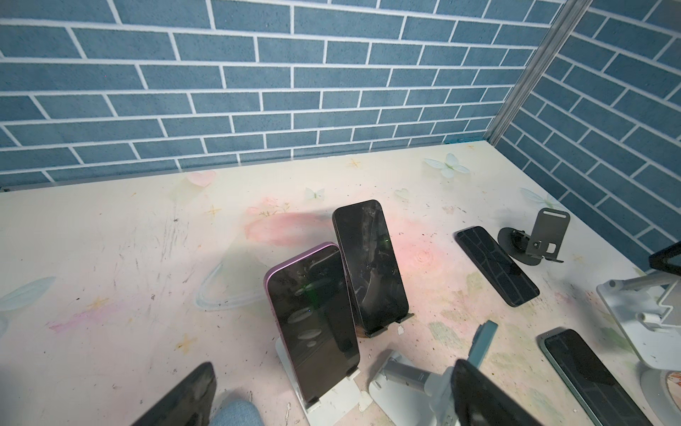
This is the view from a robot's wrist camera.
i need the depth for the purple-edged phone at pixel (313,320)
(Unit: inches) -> That's 8.5 in.
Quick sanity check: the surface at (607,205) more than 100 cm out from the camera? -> No.
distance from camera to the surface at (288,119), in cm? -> 52.5 cm or so.
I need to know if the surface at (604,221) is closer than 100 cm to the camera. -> Yes.
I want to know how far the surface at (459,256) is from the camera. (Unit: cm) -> Roughly 44.2 cm.
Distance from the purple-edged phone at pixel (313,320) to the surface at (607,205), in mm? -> I'd say 746 mm.
